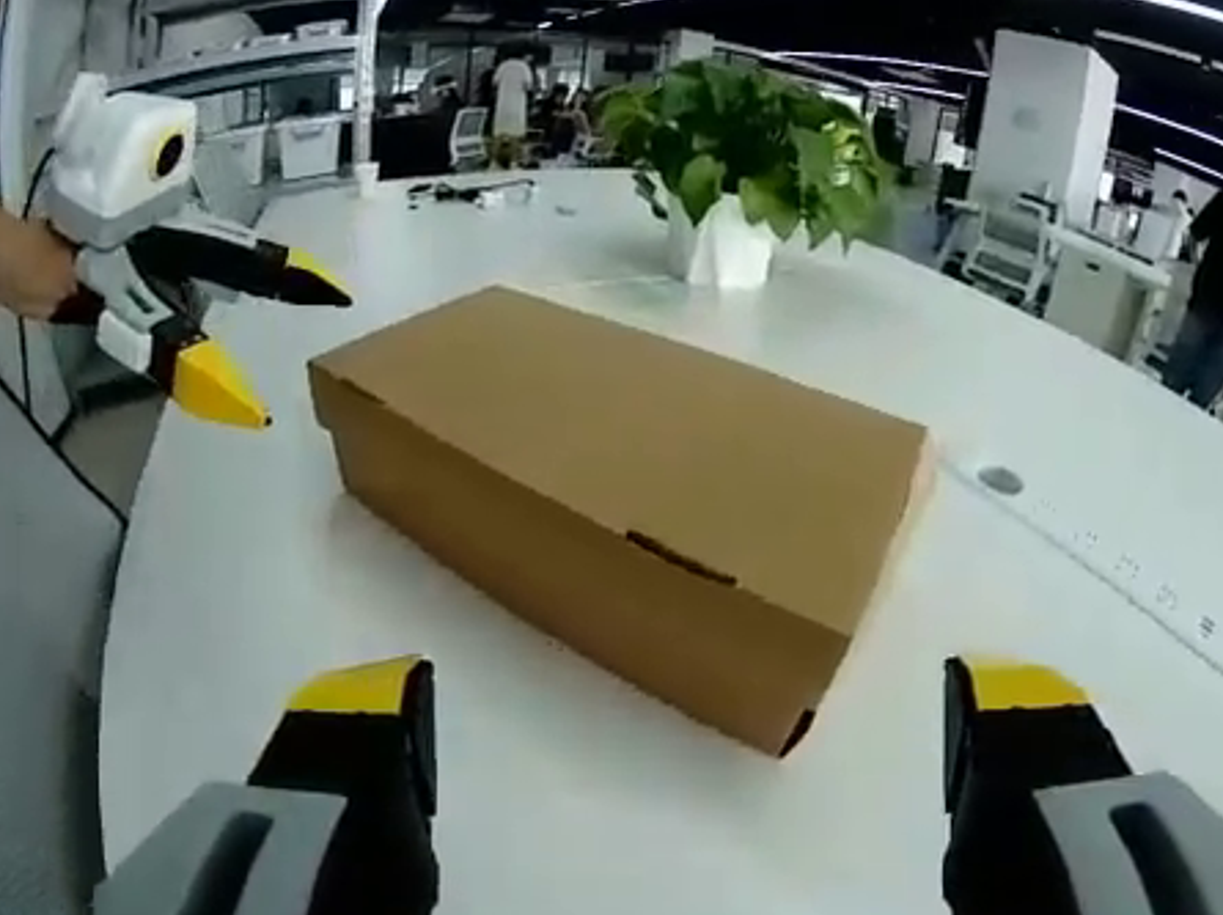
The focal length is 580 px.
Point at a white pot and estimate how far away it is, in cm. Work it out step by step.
Position in the image: (726, 251)
Endpoints: (669, 241), (776, 241)
Size in the image = 776 - 669 = 107 px
Real size ≈ 13.9 cm
Depth = focal length * real size / size in the image = 580 * 13.9 / 107 = 75.3 cm
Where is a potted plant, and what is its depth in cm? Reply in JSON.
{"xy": [737, 155], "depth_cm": 61.0}
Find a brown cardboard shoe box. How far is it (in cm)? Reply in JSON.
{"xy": [682, 512], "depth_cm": 20.1}
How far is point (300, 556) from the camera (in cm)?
26.1
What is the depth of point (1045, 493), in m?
0.399
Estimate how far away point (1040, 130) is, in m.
4.164
